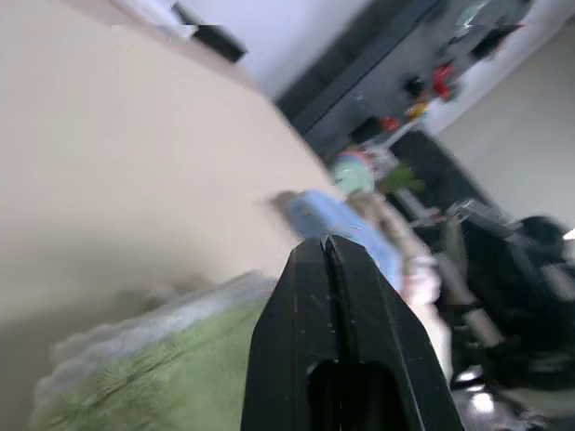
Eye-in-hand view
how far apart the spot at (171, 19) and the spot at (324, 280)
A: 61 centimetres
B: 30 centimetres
A

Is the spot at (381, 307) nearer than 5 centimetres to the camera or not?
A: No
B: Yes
A

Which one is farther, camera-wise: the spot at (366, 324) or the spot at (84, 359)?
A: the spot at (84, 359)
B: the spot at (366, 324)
A

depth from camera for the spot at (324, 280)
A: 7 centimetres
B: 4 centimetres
A

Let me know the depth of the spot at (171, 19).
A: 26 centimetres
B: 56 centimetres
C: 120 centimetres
B

